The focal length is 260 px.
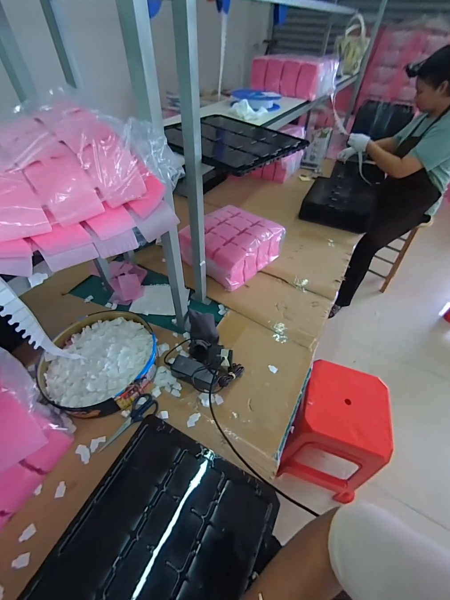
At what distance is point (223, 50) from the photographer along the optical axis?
1.337 metres

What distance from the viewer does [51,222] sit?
0.389m

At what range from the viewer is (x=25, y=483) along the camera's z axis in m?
0.538

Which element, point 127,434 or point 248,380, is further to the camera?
point 248,380

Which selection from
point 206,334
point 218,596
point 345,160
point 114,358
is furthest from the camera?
point 345,160

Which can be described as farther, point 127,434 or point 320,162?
point 320,162

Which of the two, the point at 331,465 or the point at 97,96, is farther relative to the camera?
the point at 331,465

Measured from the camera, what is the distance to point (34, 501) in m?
0.543

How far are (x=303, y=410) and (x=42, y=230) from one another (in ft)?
3.004

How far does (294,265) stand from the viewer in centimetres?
107.2

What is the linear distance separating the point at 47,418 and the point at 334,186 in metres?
1.517

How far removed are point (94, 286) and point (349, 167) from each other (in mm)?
1795

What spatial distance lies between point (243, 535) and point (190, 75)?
90.2cm

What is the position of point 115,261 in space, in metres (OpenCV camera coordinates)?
(-0.443, -0.156, 1.051)

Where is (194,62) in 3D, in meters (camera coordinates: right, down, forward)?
(-0.057, -0.442, 0.483)

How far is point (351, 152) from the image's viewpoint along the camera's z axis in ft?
5.644

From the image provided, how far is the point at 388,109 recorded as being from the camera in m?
1.722

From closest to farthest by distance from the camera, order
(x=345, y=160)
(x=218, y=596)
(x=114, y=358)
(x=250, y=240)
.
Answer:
(x=218, y=596)
(x=114, y=358)
(x=250, y=240)
(x=345, y=160)

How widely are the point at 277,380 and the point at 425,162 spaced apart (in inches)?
58.83

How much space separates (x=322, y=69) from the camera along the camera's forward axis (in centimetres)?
109.5

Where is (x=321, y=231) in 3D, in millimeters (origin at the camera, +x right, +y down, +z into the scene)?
(467, -330, 1255)

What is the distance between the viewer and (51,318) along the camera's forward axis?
36.91 inches

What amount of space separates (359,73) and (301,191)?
3.350 ft
